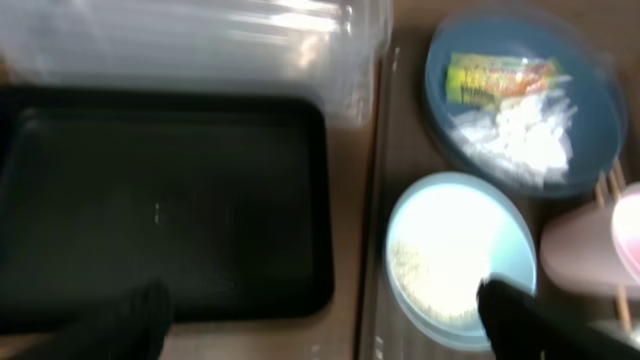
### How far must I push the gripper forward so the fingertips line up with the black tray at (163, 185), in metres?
0.172

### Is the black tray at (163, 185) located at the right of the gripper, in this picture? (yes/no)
no

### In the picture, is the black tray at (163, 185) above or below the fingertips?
above

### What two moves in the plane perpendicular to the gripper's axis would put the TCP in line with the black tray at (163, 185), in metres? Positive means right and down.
(-0.134, 0.052)

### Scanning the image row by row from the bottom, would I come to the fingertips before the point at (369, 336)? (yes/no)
no

